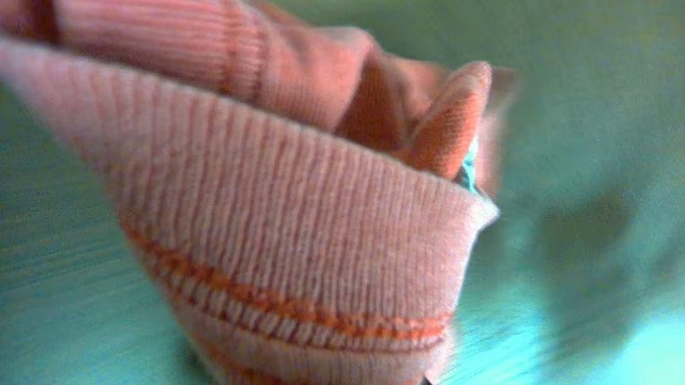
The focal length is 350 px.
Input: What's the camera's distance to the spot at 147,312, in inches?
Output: Around 6.2 inches
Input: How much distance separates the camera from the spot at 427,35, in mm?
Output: Around 177 millimetres
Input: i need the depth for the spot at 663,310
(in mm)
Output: Around 288 millimetres
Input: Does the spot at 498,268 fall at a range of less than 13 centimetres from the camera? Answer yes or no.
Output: No
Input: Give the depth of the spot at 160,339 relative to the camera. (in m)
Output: Around 0.162 metres
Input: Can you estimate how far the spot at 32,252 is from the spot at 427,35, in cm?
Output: Around 20.2 centimetres
